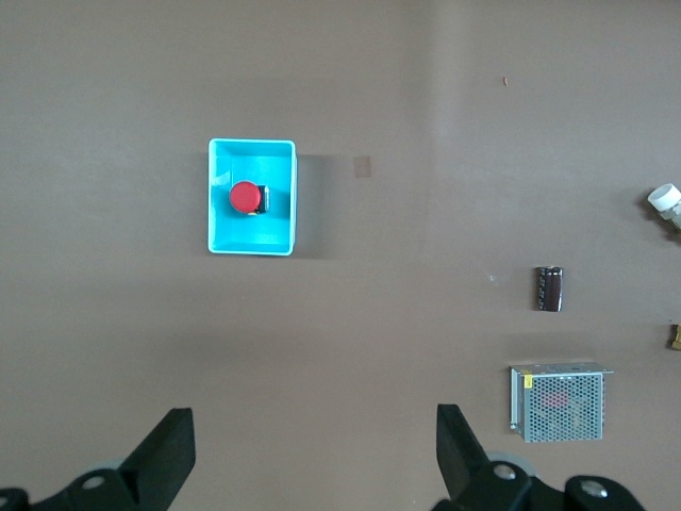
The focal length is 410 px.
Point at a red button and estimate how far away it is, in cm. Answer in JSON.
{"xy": [245, 196], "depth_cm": 51.4}
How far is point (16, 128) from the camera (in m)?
0.589
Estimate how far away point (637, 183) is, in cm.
57.9
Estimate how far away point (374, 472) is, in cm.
62.3
